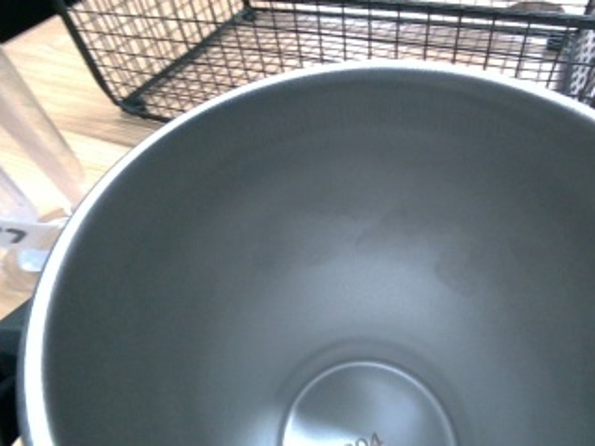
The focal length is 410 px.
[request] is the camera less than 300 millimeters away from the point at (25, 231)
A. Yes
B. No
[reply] A. Yes
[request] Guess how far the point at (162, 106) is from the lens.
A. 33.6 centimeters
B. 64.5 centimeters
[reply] A. 33.6 centimeters
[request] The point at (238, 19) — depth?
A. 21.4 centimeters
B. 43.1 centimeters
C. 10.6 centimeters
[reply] B. 43.1 centimeters
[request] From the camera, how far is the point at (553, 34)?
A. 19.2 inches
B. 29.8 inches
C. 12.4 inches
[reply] C. 12.4 inches
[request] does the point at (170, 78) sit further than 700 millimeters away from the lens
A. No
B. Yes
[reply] A. No
